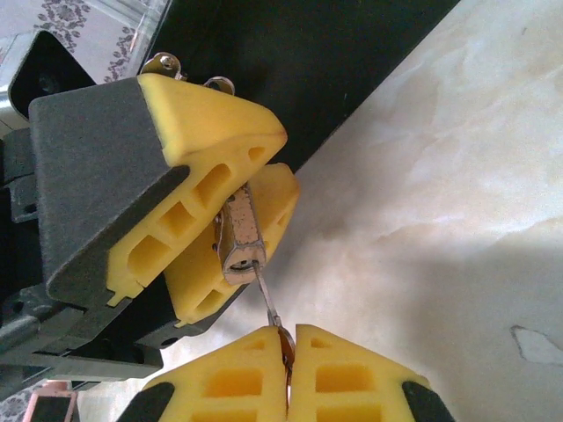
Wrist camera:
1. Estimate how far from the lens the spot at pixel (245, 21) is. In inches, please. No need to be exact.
The depth is 5 in.
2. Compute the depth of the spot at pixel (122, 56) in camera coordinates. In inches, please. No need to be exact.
The depth is 28 in.
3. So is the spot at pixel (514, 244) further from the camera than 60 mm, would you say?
yes
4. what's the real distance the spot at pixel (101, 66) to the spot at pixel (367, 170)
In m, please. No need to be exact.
That's roughly 0.74 m.
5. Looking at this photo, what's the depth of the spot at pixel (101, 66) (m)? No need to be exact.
Estimated at 0.70 m.
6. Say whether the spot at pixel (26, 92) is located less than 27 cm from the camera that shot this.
yes
